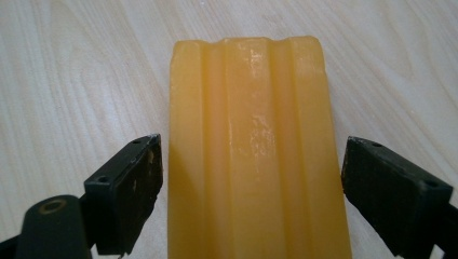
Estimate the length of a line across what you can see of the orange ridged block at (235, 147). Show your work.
Physical size ≈ 6.8 cm
Edges: (169, 147), (335, 147)
Size in pixels = 335 - 169 = 166 px
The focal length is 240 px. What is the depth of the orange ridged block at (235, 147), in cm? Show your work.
Distance from the camera = focal length × physical size / size in pixels = 240 × 6.8 / 166 = 9.8 cm
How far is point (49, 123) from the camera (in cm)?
13.3
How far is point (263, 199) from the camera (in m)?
0.096
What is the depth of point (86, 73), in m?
0.139
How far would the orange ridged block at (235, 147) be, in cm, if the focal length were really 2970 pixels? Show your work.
Distance from the camera = focal length × physical size / size in pixels = 2970 × 6.8 / 166 = 121.7 cm
